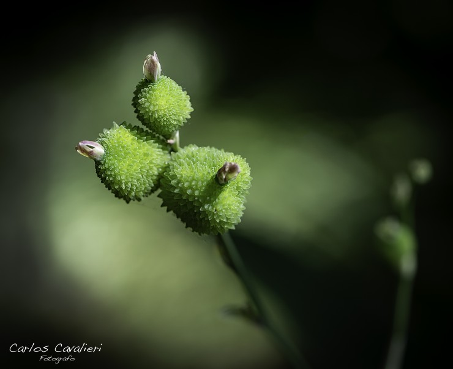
depth of the green flower bud @ column 204, row 189
Answer:
Approximately 19.6 centimetres.
whats closer to the camera the cluster of green buds @ column 167, row 163 or the blurred background bud @ column 401, row 190
Answer:
The cluster of green buds.
From where this photo was taken, how far away is the pointed bud scale @ column 152, row 67?
Answer:
Approximately 19.8 centimetres.
how far apart the blurred background bud @ column 401, row 190 and the pointed bud scale @ column 152, row 67
Answer:
Approximately 12.1 centimetres.
What's the overall length of the blurred background bud @ column 401, row 190?
Answer:
Approximately 1.3 centimetres.
